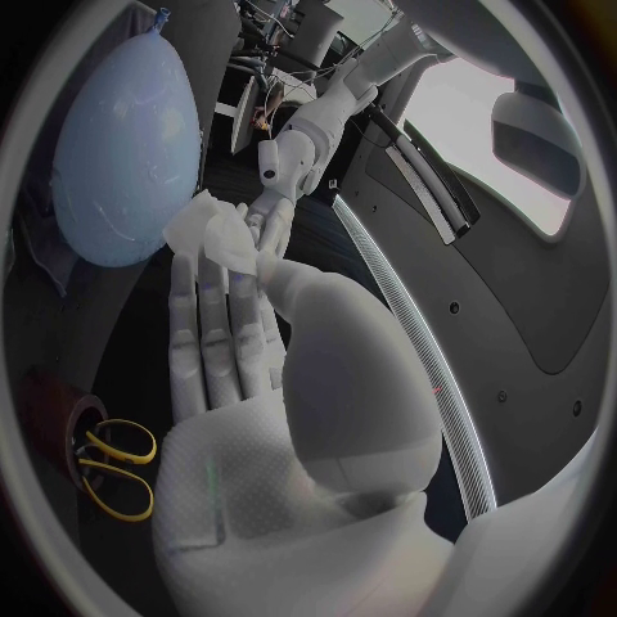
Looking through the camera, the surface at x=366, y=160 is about 202.6 centimetres away.
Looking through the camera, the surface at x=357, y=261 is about 191.0 centimetres away.
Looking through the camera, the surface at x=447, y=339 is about 106.0 centimetres away.
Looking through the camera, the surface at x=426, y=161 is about 40.8 centimetres away.
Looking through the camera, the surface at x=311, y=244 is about 156.5 centimetres away.
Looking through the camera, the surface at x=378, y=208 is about 184.1 centimetres away.
